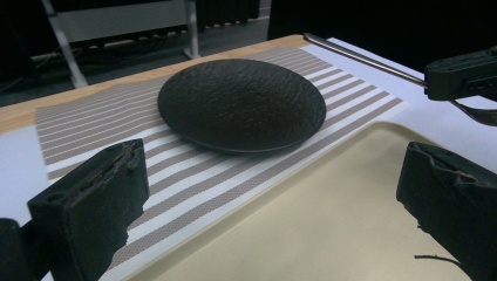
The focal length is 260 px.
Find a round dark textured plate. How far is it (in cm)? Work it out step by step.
Location: (240, 102)
Edge pixels: (158, 105), (325, 105)
Apparent span = 325 - 158 = 167 px
Actual span ≈ 20.3 cm
Distance from the camera = focal length * actual span / apparent span = 260 * 20.3 / 167 = 31.6 cm
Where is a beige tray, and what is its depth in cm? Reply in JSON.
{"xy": [327, 216], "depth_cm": 22.4}
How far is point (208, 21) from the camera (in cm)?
224.4
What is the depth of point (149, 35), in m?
2.02
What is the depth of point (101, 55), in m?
1.77
